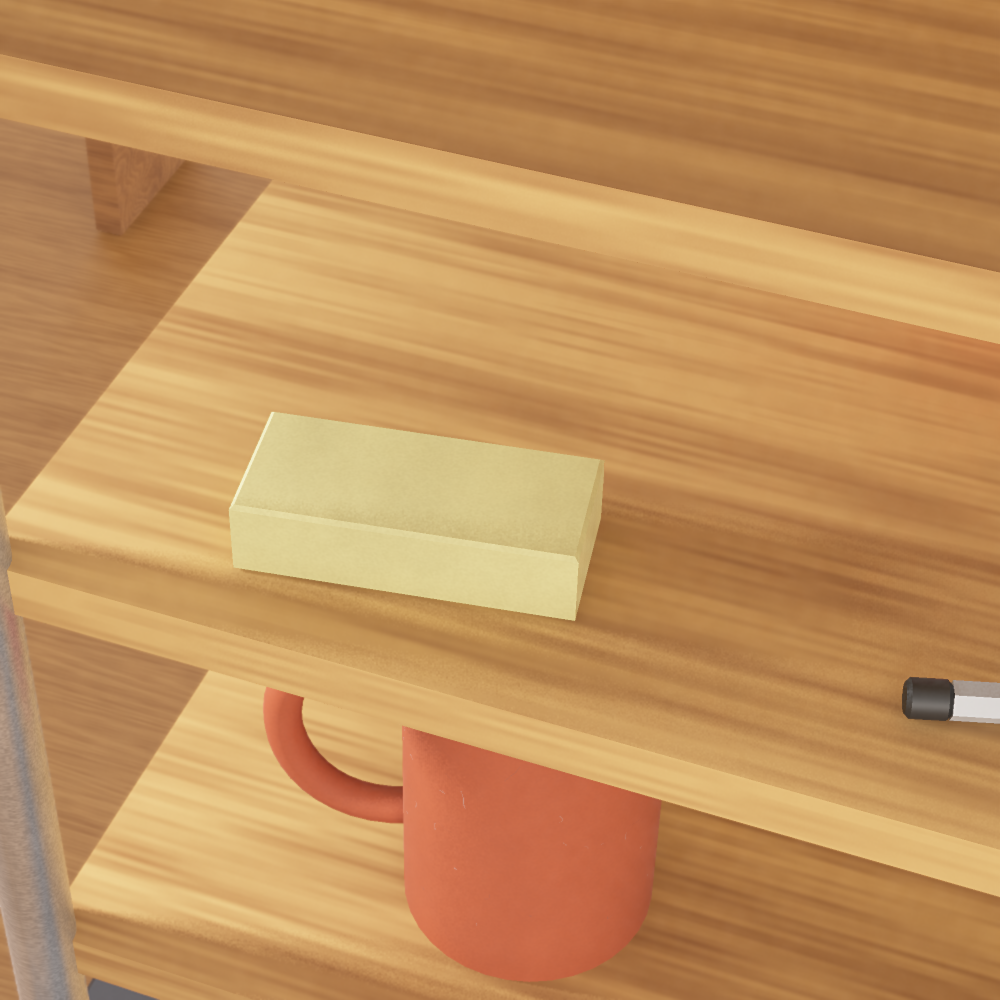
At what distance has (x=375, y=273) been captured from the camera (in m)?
0.57

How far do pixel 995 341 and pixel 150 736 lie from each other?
5.319ft

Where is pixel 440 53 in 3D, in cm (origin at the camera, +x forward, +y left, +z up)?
(39.5, 1.1, 7.9)

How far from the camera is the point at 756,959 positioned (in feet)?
1.88

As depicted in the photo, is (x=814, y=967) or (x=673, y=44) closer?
(x=673, y=44)

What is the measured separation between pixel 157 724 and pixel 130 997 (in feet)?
3.96

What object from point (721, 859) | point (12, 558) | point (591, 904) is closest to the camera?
point (12, 558)

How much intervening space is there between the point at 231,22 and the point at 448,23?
0.04 meters

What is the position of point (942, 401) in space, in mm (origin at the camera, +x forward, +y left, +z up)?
(534, -106, 24)

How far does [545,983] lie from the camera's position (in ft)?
1.86

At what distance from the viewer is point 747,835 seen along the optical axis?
23.74 inches

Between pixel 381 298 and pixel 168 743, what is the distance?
5.85 inches

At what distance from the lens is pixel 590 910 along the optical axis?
55.2 centimetres

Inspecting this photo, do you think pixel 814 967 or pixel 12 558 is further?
pixel 814 967

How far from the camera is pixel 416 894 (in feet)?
1.87

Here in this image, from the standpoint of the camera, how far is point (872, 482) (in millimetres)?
512

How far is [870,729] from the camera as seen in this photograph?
0.46 metres
